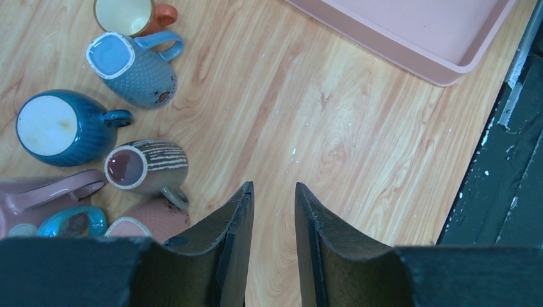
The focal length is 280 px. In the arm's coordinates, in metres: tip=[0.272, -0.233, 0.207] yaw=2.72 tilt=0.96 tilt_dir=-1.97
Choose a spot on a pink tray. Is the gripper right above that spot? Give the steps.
Pink tray: pixel (430, 34)
Going straight down, the gripper lands at: (278, 180)
Gap right in the image ≈ 0.187 m
Gap up in the image ≈ 0.185 m
Image right, in the arm's axes = (cos(yaw), sin(yaw)) = (cos(2.72), sin(2.72)) = (-0.912, 0.409)
Image up, in the arm's axes = (-sin(yaw), cos(yaw)) = (-0.409, -0.912)
Move = gap right × image right + gap up × image up = 0.187 × (-0.912, 0.409) + 0.185 × (-0.409, -0.912) = (-0.246, -0.092) m
Goal = tip + move = (0.272, -0.233) + (-0.246, -0.092) = (0.026, -0.325) m
Length of the move = √((-0.246)² + (-0.092)²) = 0.263 m
Lined up (within 0.02 m)? 0.263 ≥ 0.02, so no
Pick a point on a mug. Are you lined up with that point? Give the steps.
Mug: pixel (66, 126)
Going straight down, the gripper lands at: (278, 180)
Gap right in the image ≈ -0.219 m
Gap up in the image ≈ 0.054 m
Image right, in the arm's axes = (cos(yaw), sin(yaw)) = (cos(2.72), sin(2.72)) = (-0.912, 0.409)
Image up, in the arm's axes = (-sin(yaw), cos(yaw)) = (-0.409, -0.912)
Move = gap right × image right + gap up × image up = -0.219 × (-0.912, 0.409) + 0.054 × (-0.409, -0.912) = (0.178, -0.139) m
Goal = tip + move = (0.272, -0.233) + (0.178, -0.139) = (0.450, -0.372) m
Length of the move = √(0.178² + (-0.139)²) = 0.226 m
Lined up (within 0.02 m)? 0.226 ≥ 0.02, so no
